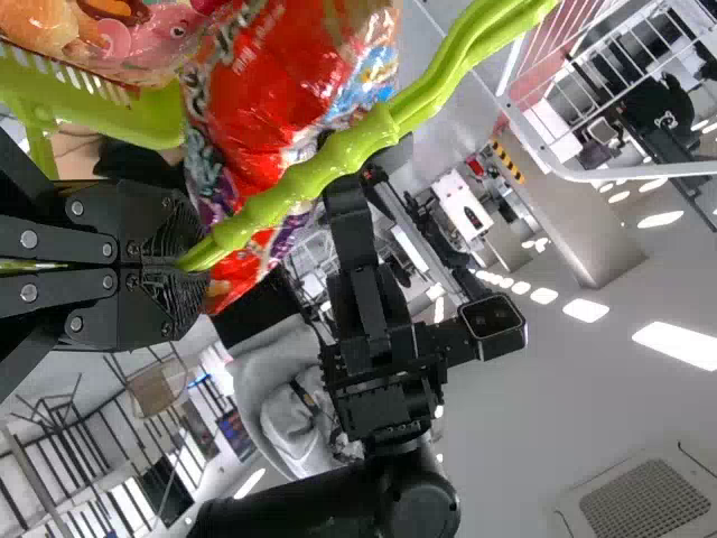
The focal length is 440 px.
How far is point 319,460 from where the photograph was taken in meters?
1.48

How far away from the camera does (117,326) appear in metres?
0.15

